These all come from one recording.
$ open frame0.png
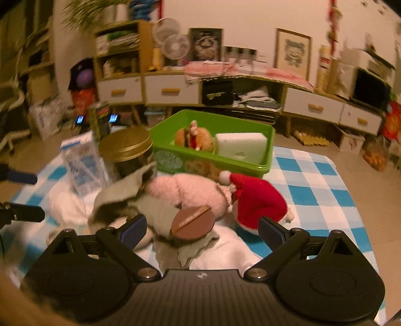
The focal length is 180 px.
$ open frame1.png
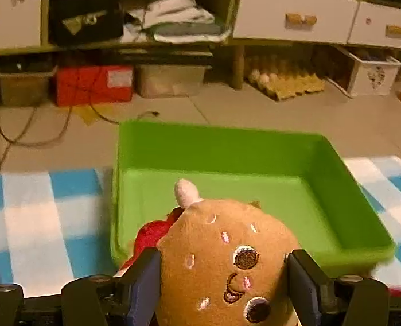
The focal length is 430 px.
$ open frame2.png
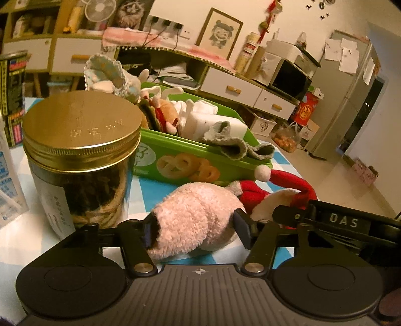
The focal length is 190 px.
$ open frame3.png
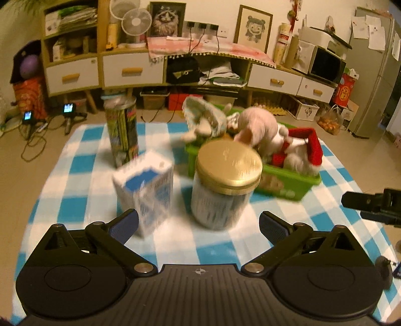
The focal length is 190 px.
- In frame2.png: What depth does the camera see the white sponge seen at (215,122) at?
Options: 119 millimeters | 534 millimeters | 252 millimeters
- 252 millimeters
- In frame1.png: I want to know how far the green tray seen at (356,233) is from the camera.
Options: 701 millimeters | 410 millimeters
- 410 millimeters
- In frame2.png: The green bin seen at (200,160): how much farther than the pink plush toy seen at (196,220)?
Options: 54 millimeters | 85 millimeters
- 85 millimeters
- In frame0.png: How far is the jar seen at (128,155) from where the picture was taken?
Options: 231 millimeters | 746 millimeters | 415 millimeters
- 231 millimeters
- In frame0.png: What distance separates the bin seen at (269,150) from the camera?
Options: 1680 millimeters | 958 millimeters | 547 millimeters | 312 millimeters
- 312 millimeters
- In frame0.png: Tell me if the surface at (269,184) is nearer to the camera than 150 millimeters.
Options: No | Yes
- No
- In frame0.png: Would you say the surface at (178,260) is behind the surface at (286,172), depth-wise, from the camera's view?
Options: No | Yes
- No
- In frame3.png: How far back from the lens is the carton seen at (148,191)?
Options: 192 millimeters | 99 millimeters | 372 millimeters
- 192 millimeters
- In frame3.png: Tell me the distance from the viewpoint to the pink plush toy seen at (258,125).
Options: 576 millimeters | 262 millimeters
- 262 millimeters
